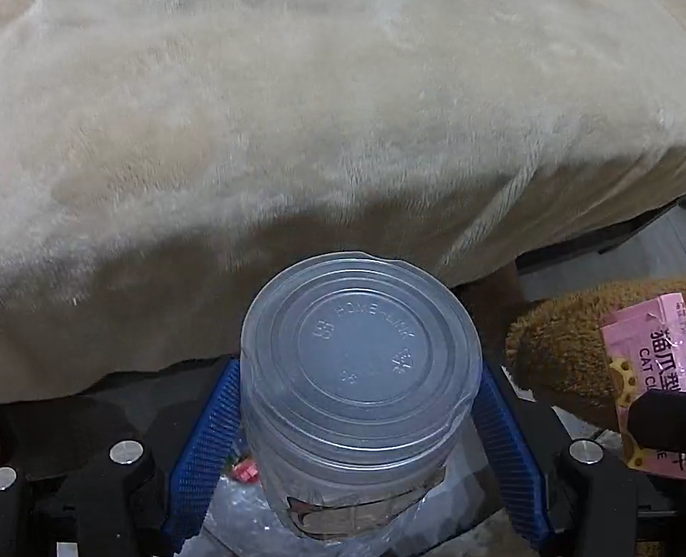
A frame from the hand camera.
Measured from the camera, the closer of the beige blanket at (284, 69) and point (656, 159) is the beige blanket at (284, 69).
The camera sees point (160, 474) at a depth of 75 millimetres.
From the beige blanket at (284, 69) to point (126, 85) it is 67 millimetres.
